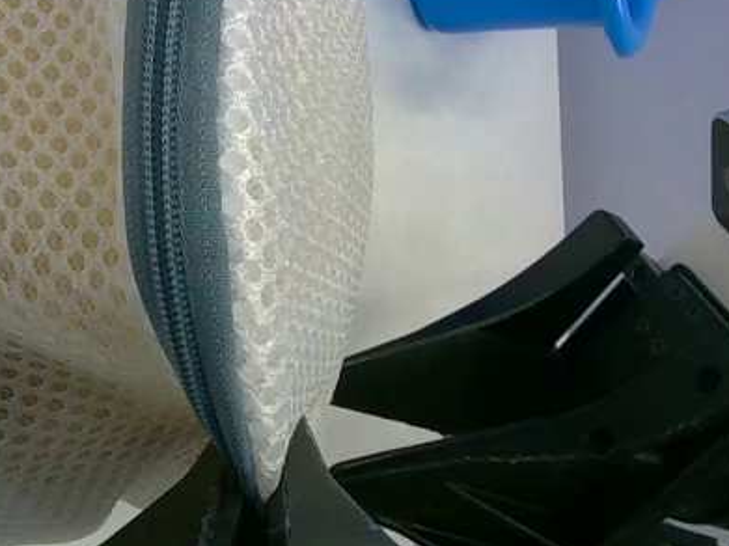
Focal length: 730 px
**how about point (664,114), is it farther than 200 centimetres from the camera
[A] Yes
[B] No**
B

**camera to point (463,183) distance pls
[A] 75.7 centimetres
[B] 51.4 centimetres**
B

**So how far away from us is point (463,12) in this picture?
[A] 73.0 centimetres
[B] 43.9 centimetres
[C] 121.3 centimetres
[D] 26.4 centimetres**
B

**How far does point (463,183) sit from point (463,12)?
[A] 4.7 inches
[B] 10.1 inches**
A

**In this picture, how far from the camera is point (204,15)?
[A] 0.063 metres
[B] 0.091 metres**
B

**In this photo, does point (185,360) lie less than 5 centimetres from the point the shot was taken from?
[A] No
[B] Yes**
A

